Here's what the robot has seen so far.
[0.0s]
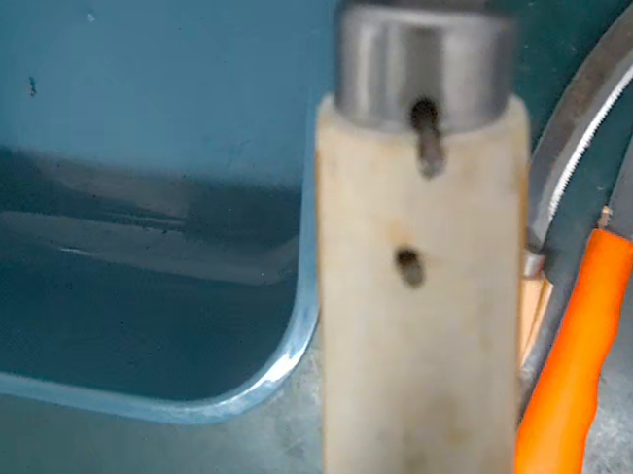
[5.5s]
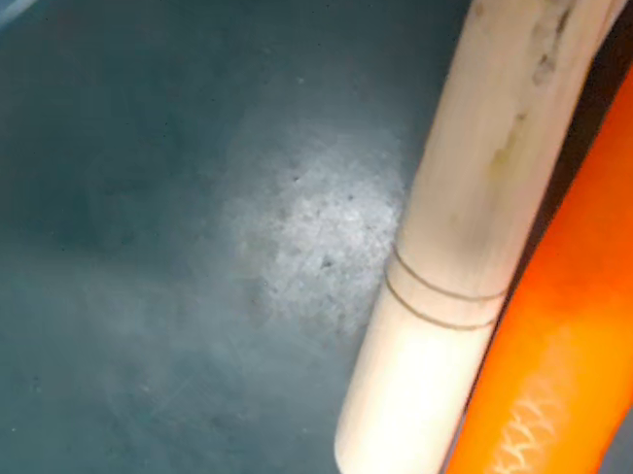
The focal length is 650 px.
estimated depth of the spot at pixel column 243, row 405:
166 mm
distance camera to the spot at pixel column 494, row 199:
110 mm
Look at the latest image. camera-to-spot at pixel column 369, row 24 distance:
122 mm
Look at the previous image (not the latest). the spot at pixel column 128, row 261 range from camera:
291 mm
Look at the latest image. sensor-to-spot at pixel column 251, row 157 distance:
139 mm
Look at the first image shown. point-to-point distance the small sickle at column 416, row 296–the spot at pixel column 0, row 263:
279 mm
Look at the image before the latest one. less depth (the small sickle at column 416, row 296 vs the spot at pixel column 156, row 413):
the small sickle at column 416, row 296
